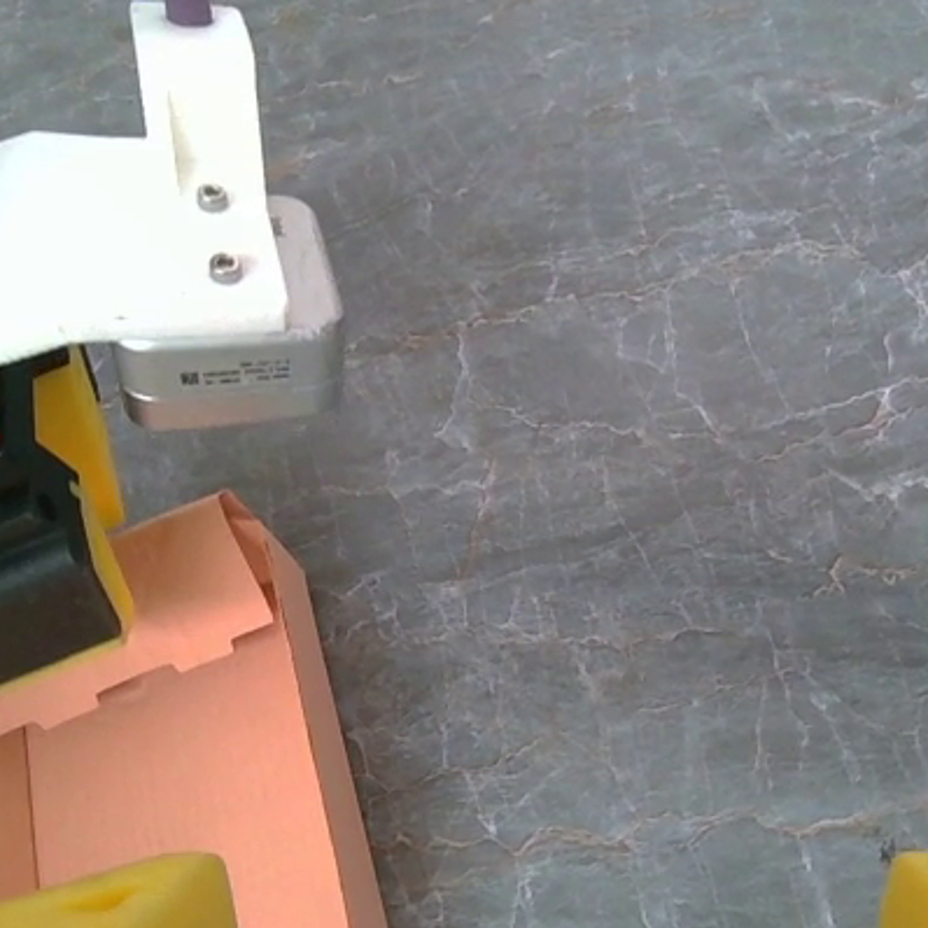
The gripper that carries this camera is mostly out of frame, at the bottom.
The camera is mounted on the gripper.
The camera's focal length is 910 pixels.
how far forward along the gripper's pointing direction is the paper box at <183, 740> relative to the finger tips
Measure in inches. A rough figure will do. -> 6
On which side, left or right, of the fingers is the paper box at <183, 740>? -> left
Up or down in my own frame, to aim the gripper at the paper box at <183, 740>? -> down
